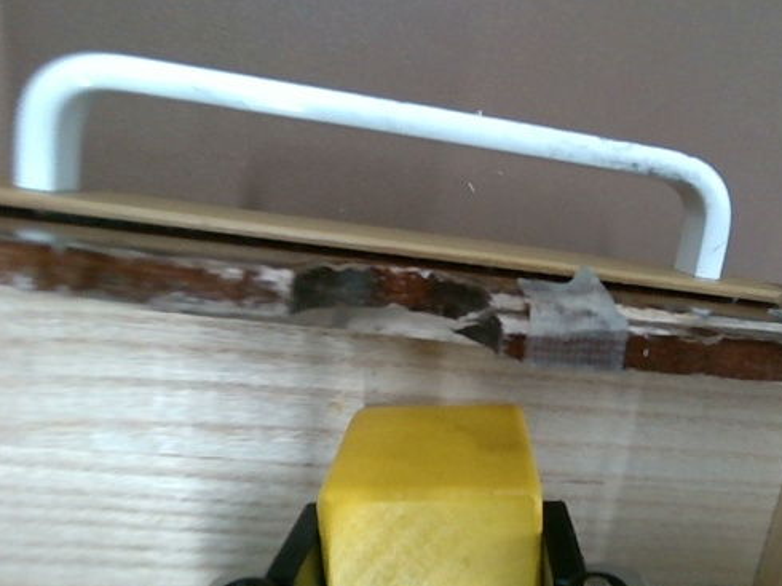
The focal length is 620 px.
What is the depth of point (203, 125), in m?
0.26
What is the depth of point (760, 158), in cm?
30.0
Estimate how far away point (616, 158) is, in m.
0.15
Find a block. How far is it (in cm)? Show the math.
Pixel: (428, 558)
Edge pixels: (322, 543), (542, 538)
Size in pixels = sqrt((542 - 322)^2 + (543 - 538)^2) = 220 px
True size: about 4.7 cm
Distance from the camera = focal length * true size / size in pixels = 620 * 4.7 / 220 = 13.2 cm
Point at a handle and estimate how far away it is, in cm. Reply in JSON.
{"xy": [377, 118], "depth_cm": 13.7}
